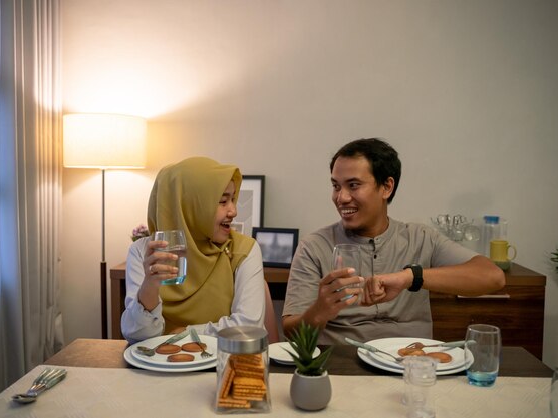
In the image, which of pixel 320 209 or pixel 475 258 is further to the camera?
pixel 320 209

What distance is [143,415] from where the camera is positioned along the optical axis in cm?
111

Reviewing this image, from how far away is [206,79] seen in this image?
338 centimetres

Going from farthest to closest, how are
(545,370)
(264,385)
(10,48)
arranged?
(10,48)
(545,370)
(264,385)

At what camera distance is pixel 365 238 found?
2080 millimetres

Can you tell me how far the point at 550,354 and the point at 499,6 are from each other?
2.19m

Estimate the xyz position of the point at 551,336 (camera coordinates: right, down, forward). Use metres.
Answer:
(1.71, 0.80, 3.37)

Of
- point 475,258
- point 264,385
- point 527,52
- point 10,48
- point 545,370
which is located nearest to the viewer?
point 264,385

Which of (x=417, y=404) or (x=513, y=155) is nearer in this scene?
(x=417, y=404)

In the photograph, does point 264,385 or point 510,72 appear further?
point 510,72

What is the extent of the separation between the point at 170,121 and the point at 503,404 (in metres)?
2.72

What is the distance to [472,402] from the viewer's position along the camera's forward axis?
3.88 ft

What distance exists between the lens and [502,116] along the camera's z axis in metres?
3.31

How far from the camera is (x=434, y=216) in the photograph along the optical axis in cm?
334

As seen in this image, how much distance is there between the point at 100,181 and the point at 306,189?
1329 mm

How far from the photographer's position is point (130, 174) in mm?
3437

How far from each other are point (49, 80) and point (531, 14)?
294 centimetres

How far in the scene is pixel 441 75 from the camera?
3.31 m

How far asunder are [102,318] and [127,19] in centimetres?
189

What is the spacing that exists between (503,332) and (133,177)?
2.38 metres

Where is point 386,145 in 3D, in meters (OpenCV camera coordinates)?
(0.43, -0.25, 2.12)

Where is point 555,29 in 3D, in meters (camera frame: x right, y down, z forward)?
(1.69, -1.10, 3.28)

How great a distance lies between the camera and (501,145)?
332cm
